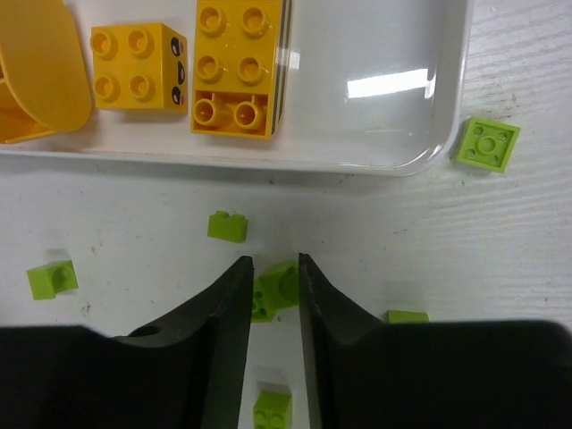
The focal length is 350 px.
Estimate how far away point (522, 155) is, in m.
0.129
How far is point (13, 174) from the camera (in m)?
0.187
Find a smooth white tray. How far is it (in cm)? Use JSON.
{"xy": [376, 71], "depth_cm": 13.4}
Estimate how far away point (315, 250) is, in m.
0.154
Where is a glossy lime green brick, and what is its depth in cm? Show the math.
Location: (489, 140)
Opposite edges: (463, 138), (511, 151)
Span in the image = sqrt((511 - 463)^2 + (151 - 138)^2) = 50 px
True span: about 1.6 cm
Depth = focal length * true span / span in the image = 350 * 1.6 / 50 = 11.2 cm
